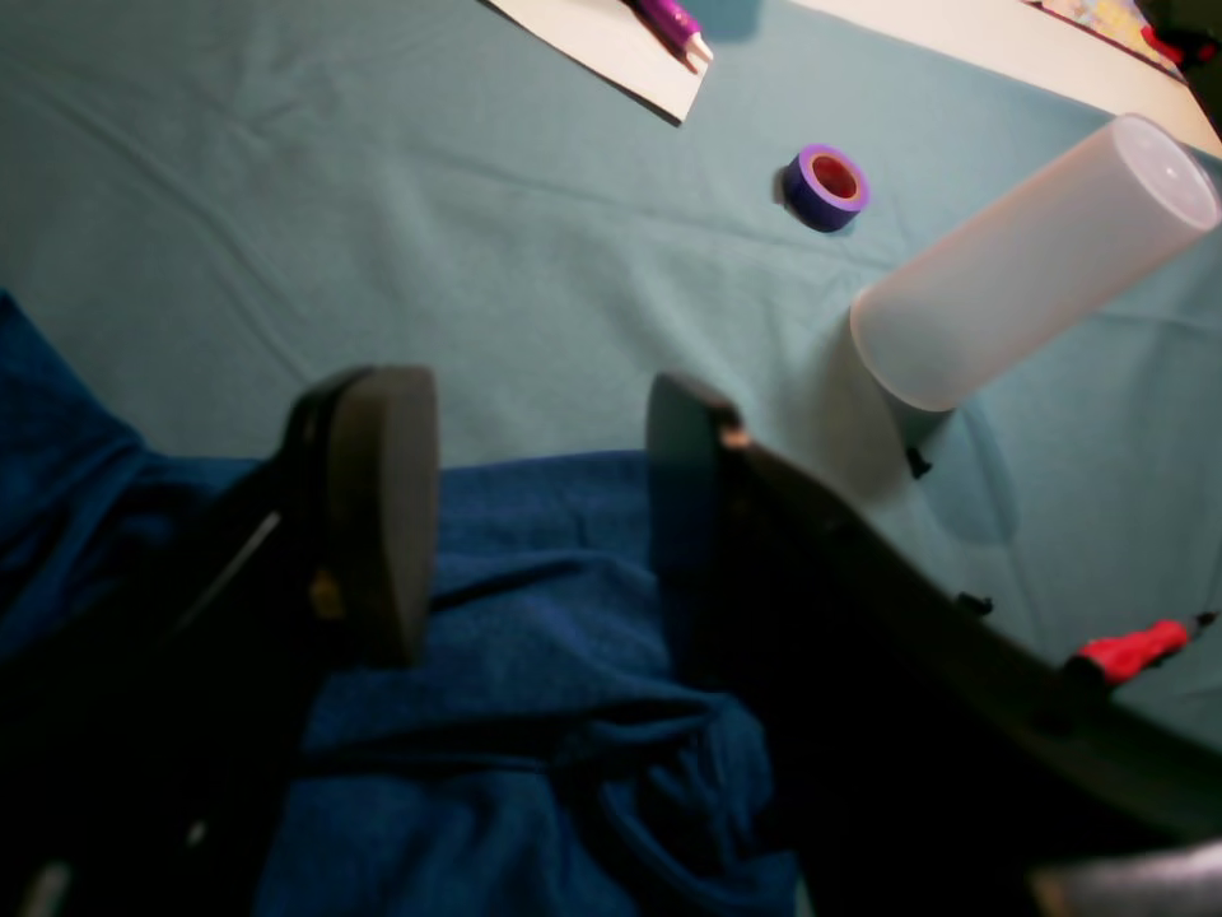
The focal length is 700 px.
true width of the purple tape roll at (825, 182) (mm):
47
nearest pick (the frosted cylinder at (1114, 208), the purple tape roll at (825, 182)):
frosted cylinder
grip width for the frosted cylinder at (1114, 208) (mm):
66
